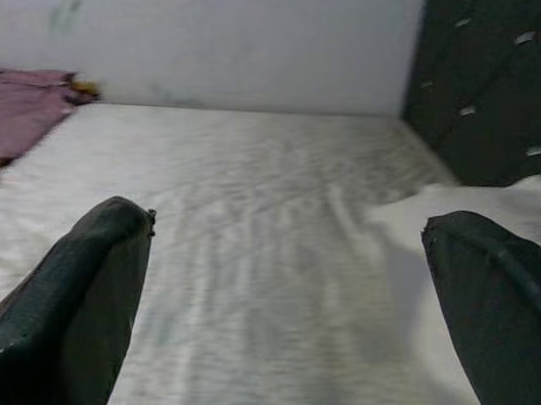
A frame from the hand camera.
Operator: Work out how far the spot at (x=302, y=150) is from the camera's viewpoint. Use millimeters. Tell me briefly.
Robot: The spot at (x=302, y=150) lies at roughly 1163 millimeters from the camera.
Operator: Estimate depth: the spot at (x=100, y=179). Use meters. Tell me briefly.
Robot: In this image, the depth of the spot at (x=100, y=179) is roughly 0.954 meters.
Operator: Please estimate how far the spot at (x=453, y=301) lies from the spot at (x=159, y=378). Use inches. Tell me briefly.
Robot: The 3D distance between the spot at (x=453, y=301) and the spot at (x=159, y=378) comes to 19.9 inches.
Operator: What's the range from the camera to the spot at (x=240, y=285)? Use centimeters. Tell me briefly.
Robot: The spot at (x=240, y=285) lies at roughly 67.9 centimeters from the camera.
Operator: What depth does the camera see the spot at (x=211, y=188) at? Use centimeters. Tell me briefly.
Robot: Looking through the camera, the spot at (x=211, y=188) is about 94.8 centimeters away.
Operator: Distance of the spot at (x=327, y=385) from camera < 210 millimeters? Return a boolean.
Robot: false
